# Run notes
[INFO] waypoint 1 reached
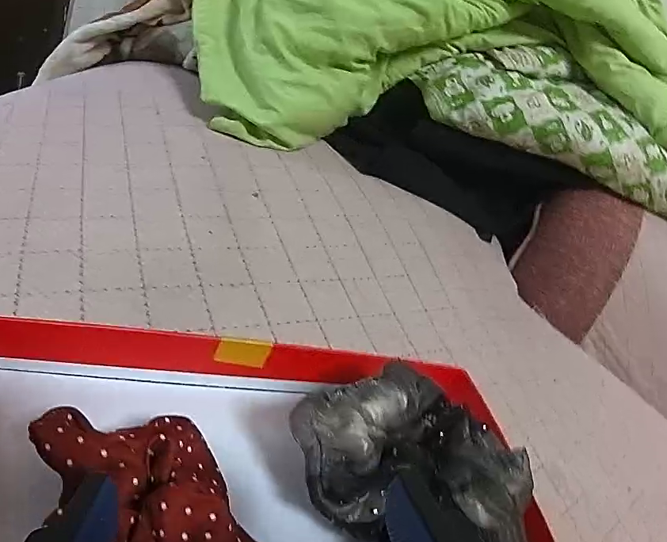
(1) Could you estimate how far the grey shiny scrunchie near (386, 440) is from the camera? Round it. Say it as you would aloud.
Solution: eighteen centimetres
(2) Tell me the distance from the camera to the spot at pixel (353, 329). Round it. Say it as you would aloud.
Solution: thirty-one centimetres
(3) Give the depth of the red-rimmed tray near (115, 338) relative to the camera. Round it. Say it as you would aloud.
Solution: eighteen centimetres
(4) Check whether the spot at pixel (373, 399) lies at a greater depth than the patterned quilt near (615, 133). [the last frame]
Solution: no
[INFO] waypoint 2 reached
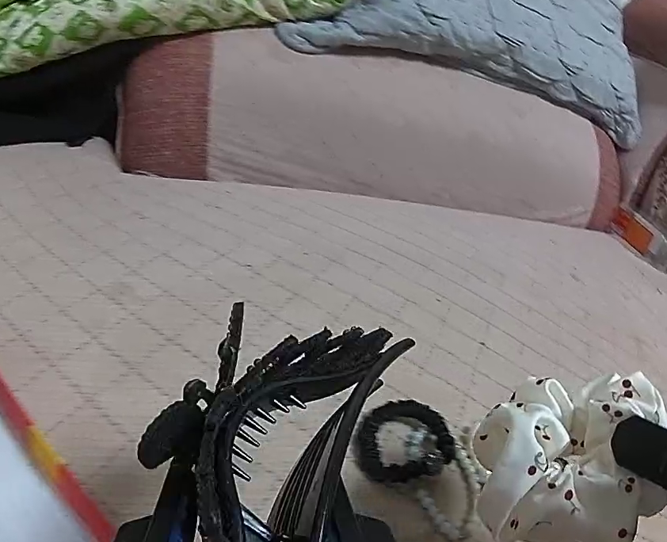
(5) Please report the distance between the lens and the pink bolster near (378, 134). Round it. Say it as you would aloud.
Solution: sixty centimetres
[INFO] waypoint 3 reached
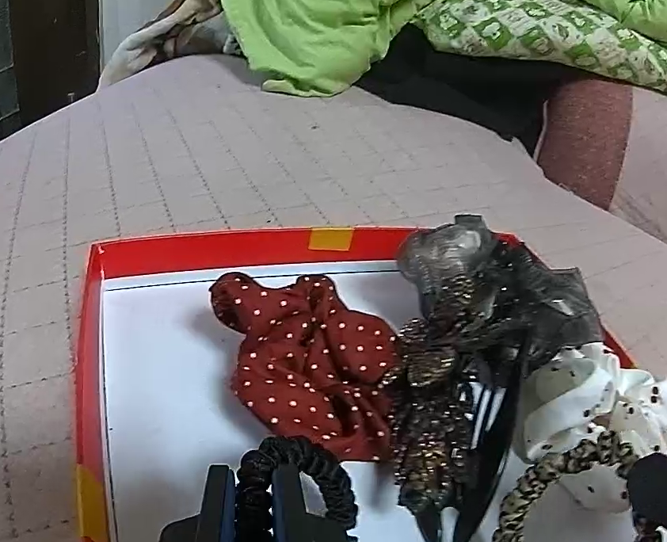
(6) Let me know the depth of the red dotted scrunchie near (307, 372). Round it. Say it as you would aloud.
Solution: eighteen centimetres
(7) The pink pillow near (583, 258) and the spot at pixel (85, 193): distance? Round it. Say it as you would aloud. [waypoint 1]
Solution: fifty centimetres
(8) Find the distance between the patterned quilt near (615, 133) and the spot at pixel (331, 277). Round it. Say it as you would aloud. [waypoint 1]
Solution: thirty-eight centimetres
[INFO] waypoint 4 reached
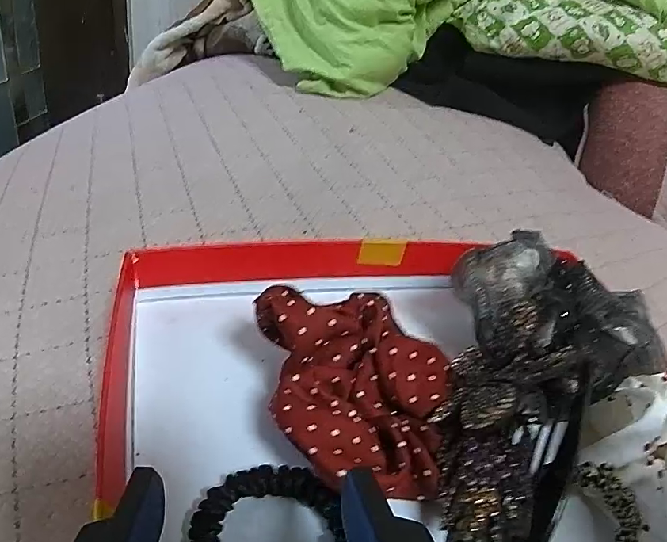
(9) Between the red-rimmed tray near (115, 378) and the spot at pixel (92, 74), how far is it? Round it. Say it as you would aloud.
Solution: ninety centimetres
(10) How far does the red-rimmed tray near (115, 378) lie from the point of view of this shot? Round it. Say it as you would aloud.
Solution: sixteen centimetres
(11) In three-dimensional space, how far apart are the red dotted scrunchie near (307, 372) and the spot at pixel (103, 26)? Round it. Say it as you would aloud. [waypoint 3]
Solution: one hundred centimetres
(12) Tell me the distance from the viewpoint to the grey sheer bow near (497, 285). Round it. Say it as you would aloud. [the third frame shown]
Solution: twenty-three centimetres
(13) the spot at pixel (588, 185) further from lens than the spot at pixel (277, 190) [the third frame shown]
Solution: yes
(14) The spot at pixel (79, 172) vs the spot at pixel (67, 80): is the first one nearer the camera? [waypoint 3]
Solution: yes
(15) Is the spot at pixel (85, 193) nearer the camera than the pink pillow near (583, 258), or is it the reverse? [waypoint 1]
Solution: the spot at pixel (85, 193)
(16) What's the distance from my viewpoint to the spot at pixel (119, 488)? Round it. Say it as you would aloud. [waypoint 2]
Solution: nineteen centimetres
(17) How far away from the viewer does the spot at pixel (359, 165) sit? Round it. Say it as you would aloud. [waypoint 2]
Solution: sixty centimetres
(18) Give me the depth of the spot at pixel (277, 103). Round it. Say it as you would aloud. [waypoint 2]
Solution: fifty-five centimetres
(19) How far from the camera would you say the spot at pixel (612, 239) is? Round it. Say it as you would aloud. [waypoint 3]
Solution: forty-seven centimetres
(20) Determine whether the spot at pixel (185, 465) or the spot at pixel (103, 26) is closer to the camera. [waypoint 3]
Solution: the spot at pixel (185, 465)
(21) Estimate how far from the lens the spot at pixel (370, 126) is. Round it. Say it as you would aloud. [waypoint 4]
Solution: forty-eight centimetres
